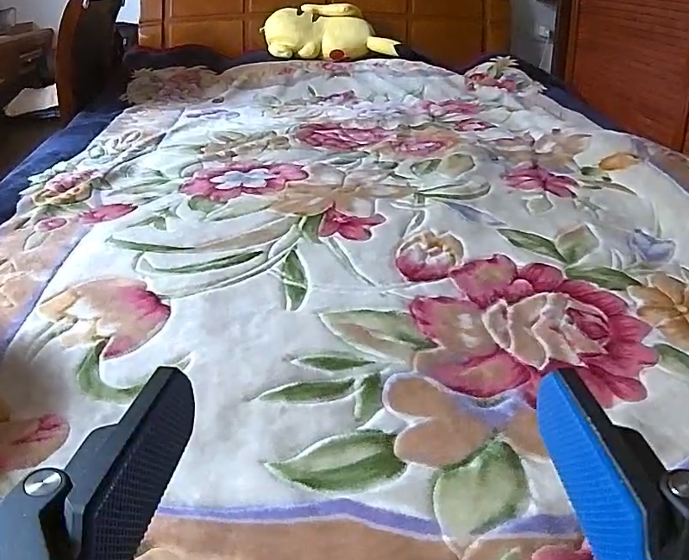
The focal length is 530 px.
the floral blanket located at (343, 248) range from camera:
685 millimetres
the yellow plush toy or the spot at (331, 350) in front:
the spot at (331, 350)
